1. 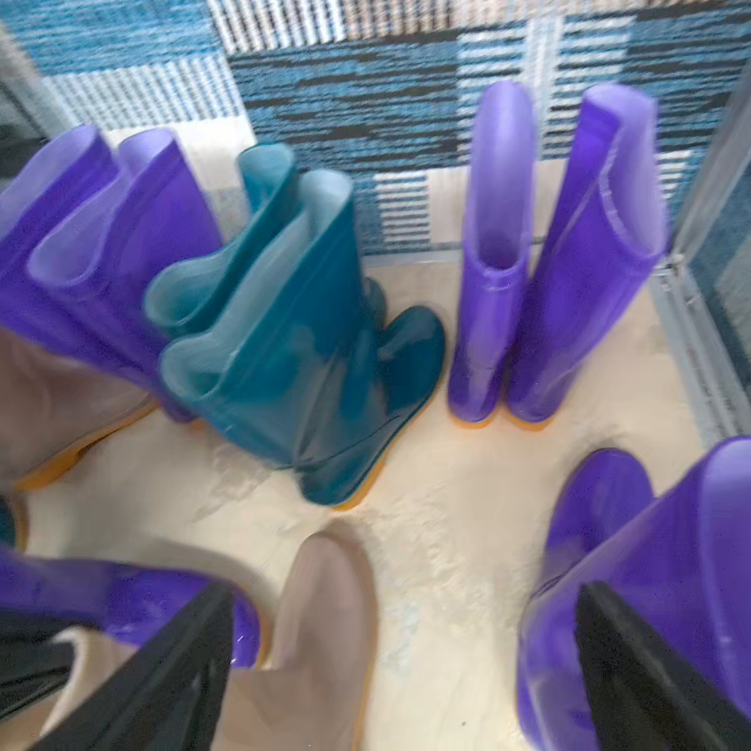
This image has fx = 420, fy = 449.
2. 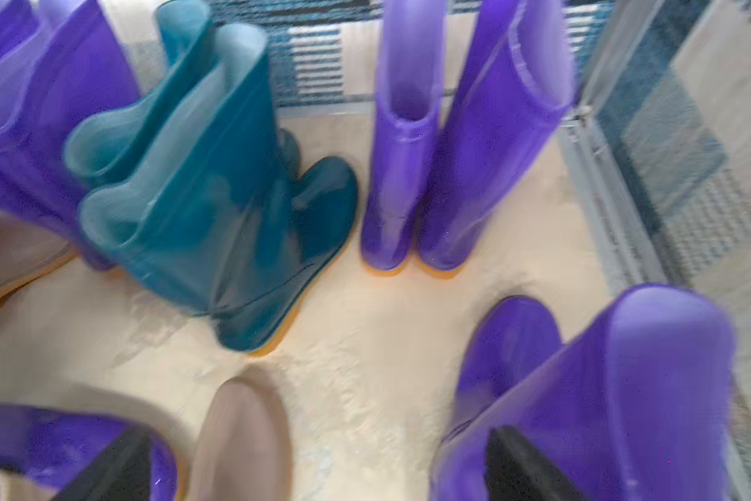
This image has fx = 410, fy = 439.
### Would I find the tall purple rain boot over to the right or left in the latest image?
right

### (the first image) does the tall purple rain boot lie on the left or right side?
right

